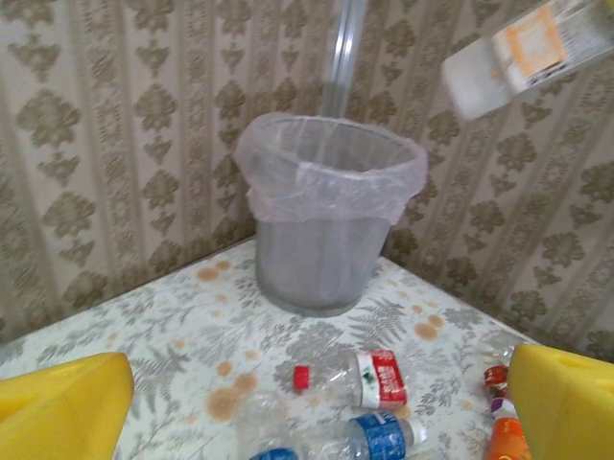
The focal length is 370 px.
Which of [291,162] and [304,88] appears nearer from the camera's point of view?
[291,162]

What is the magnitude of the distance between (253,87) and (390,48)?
0.293 m

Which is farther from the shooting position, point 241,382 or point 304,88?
point 304,88

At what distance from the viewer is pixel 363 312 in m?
0.679

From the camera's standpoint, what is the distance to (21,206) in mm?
469

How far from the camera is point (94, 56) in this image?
458 mm

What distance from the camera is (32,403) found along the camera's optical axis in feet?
0.225

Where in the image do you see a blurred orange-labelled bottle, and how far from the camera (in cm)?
(528,47), 26.6 cm

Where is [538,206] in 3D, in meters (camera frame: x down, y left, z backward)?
(-0.044, -0.413, -0.671)

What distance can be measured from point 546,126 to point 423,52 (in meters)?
0.261

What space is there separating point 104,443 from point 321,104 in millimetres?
842

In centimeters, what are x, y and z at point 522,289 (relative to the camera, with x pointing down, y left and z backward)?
(11.8, -42.2, -73.9)

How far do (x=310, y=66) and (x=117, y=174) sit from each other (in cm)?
44.2

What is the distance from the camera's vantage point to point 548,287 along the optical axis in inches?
27.74

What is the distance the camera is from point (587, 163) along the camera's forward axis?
1.981ft

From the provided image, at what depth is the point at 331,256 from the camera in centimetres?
57.6

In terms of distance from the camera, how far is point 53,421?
0.227 ft

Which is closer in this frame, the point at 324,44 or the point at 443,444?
the point at 443,444
